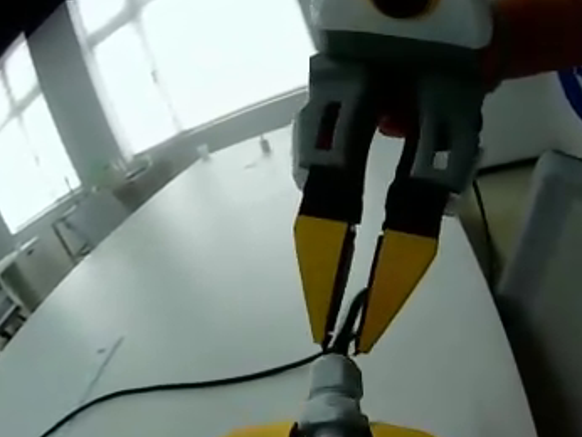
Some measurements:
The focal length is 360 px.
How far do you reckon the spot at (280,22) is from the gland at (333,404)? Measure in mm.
2606

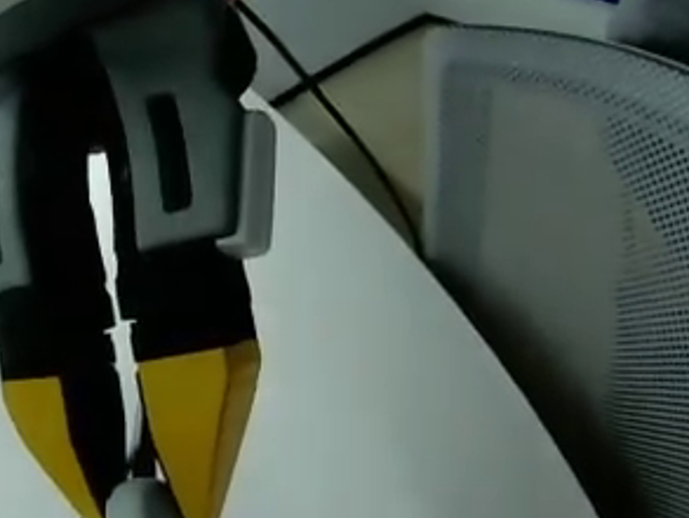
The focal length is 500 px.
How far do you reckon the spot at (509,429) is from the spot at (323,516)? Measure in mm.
119

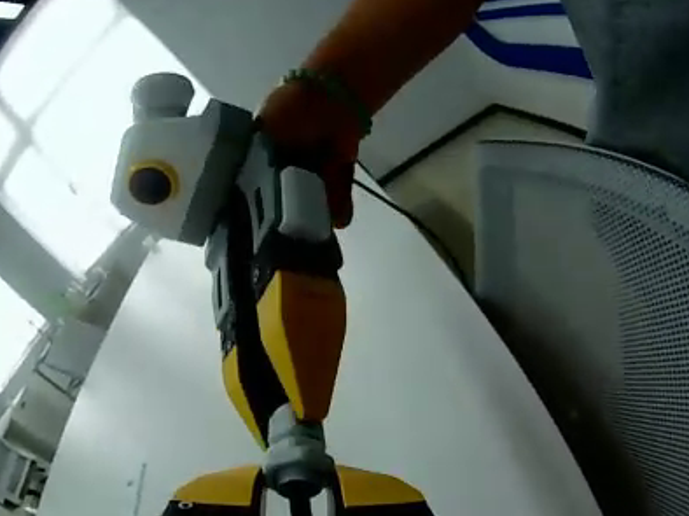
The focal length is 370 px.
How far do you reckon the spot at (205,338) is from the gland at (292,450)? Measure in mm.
663

